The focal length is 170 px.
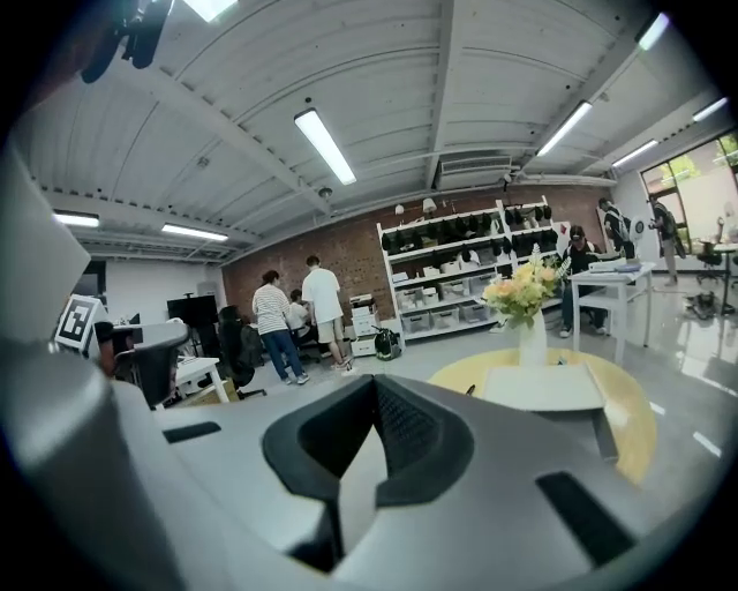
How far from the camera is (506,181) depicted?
86.84 inches

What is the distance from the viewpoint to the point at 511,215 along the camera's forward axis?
7.122ft

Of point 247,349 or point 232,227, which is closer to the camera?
point 247,349

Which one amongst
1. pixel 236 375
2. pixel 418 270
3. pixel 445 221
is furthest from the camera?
pixel 418 270

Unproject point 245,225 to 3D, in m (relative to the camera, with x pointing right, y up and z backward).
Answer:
(-2.675, 1.359, -2.974)

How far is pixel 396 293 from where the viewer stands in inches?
100.80

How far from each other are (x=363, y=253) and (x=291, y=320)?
1757 mm

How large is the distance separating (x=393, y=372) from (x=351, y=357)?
2.944 ft

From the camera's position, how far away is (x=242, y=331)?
144.2cm

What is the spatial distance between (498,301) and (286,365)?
9.559 ft

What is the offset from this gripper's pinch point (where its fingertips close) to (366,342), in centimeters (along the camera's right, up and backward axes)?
(-12.3, -68.9, -238.8)

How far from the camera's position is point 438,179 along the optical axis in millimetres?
2519

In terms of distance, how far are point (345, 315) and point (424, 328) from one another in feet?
5.17

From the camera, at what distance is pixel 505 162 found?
6.555ft

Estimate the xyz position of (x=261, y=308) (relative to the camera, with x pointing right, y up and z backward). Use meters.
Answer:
(-1.448, -0.218, -1.982)

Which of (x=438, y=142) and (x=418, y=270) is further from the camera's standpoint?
(x=418, y=270)

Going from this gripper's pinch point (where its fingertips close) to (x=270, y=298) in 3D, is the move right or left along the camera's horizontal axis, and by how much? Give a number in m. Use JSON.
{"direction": "left", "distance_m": 1.322}

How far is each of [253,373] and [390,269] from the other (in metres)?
2.25

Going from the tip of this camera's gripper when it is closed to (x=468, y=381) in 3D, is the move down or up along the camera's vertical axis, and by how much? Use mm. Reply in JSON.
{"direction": "down", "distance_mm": 209}

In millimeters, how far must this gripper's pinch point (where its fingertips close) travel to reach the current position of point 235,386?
2079

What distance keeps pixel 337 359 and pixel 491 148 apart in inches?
142.81

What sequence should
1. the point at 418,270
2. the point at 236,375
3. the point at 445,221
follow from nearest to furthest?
the point at 236,375, the point at 445,221, the point at 418,270

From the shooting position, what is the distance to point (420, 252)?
2.49 meters

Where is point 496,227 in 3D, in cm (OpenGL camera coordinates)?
(187.6, 98.6, -229.1)

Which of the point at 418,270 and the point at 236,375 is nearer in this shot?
the point at 236,375

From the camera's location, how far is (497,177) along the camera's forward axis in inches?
94.83

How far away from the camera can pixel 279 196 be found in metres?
2.49
